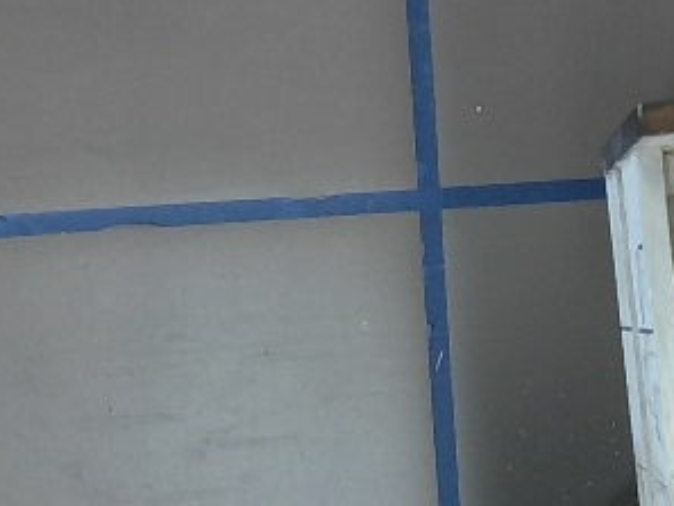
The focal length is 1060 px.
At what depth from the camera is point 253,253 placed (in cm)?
48.5

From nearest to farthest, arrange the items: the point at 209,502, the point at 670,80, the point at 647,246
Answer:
the point at 647,246 → the point at 670,80 → the point at 209,502

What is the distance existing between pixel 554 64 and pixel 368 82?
8.2 cm

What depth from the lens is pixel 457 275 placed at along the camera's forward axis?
0.476 meters

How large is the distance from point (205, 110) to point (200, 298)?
0.271 feet

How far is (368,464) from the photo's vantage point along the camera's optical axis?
0.484 metres

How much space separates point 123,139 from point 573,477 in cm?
25.1

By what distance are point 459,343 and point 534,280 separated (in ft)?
0.146

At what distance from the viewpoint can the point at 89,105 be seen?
48.9 centimetres

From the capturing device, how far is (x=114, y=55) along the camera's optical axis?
487mm

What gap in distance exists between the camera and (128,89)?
0.487 m

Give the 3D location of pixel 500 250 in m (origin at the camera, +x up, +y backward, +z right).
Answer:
(0.001, -0.473, 0.073)

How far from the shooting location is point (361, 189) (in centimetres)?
47.9

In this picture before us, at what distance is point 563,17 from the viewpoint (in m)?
0.466

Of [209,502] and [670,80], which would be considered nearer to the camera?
[670,80]

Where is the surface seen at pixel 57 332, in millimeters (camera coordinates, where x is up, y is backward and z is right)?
(-36, -496, -123)

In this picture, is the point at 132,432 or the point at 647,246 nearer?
the point at 647,246

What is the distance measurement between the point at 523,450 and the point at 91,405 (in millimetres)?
196

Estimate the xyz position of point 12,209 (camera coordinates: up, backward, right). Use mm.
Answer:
(18, -495, -140)

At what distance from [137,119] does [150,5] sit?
0.049 meters

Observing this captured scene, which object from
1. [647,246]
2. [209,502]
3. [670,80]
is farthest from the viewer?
[209,502]

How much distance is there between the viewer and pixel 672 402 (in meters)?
0.324

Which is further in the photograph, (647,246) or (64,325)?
(64,325)
